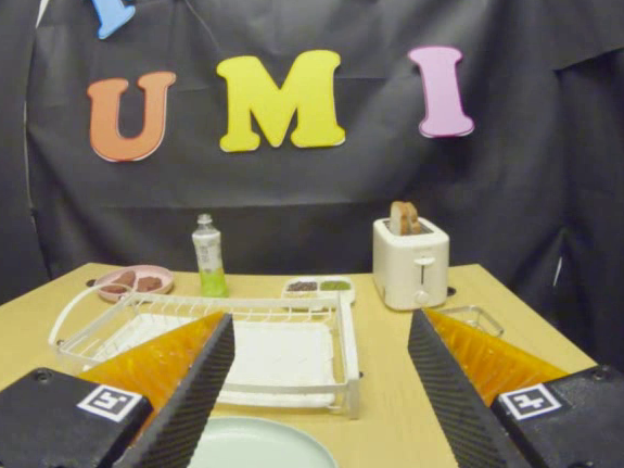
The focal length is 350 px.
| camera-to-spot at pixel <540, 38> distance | 75 centimeters |
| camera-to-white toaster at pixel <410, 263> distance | 62 centimeters |
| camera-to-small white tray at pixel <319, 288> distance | 77 centimeters |
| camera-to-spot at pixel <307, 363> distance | 49 centimeters |
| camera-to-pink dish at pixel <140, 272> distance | 85 centimeters |
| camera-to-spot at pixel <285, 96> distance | 87 centimeters |
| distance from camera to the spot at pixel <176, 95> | 87 centimeters |
